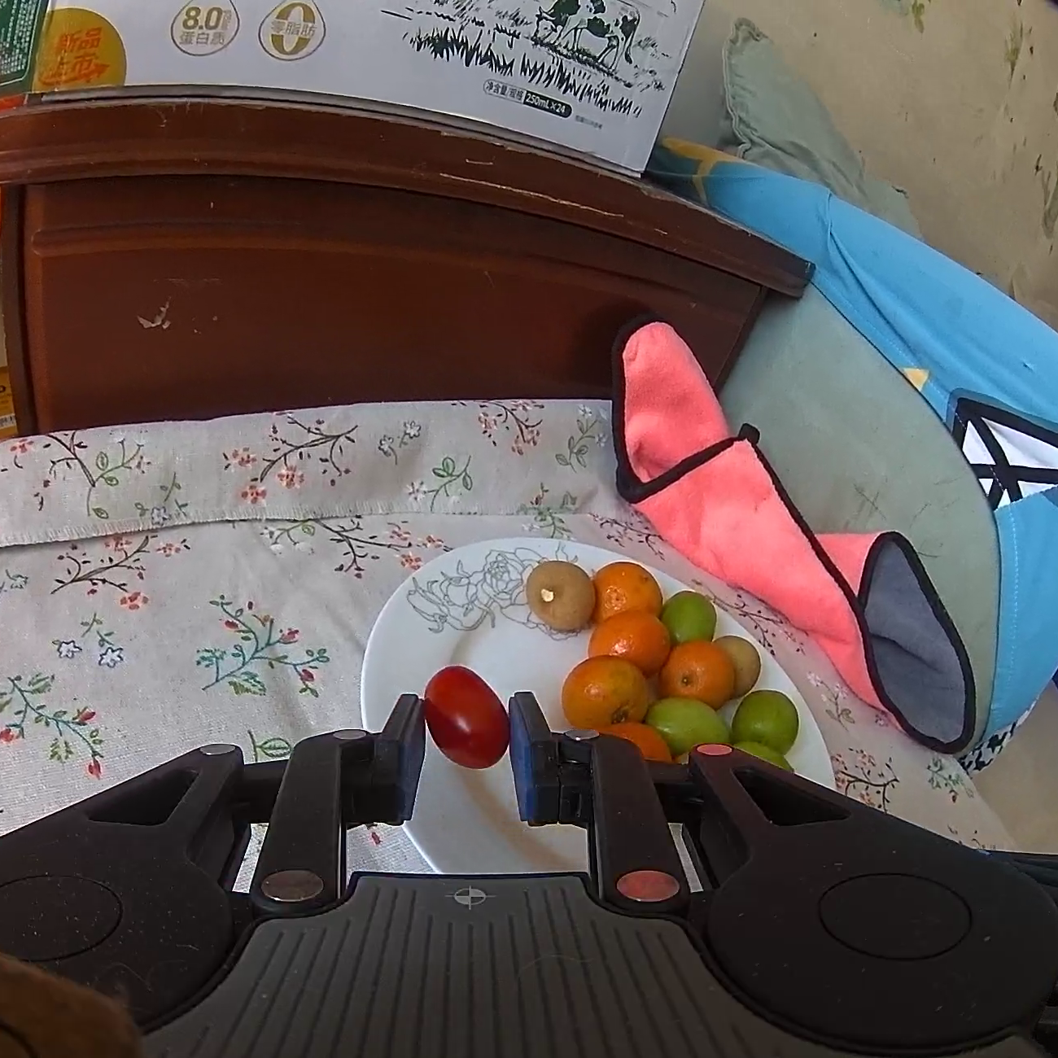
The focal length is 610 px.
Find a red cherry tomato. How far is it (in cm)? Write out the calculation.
Pixel: (464, 714)
Endpoints: (429, 682), (502, 756)
Size in pixels = √((502 - 429)² + (756 - 682)²) = 104 px
True size ≈ 2.5 cm
Depth = focal length · true size / size in pixels = 610 · 2.5 / 104 = 14.7 cm
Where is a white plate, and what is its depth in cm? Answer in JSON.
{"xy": [460, 611], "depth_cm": 24.2}
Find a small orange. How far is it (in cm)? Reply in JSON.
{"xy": [699, 670], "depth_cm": 22.9}
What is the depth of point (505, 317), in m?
0.302
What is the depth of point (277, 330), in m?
0.255
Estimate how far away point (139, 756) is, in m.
0.167
